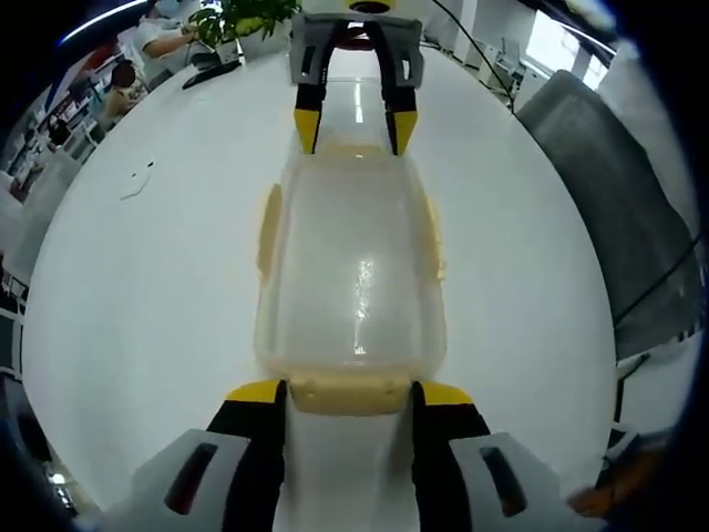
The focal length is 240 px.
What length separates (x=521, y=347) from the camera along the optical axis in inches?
5.13

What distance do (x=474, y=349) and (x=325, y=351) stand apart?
0.313 ft

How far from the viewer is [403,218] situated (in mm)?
167

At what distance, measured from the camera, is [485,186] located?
188 millimetres

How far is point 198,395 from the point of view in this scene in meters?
0.117

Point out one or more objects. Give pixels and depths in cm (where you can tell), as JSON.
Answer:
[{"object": "clear plastic food container", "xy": [352, 283]}, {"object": "yellow end latch", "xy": [348, 395], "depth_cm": 10.8}, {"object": "white table", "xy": [144, 288]}]

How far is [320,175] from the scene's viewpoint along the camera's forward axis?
186mm

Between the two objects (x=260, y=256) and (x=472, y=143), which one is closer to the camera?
(x=260, y=256)

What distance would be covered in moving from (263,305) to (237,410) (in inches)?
3.03

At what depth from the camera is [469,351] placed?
0.131 m

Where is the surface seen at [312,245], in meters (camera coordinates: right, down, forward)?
(-0.025, -0.020, 0.156)

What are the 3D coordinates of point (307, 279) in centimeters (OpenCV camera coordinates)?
(-2.7, 0.3, 14.8)

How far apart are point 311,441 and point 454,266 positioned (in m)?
0.148

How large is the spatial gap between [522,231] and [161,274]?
31.9 cm

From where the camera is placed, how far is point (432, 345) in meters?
0.133

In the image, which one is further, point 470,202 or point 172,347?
point 470,202

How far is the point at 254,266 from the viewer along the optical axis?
0.153 metres
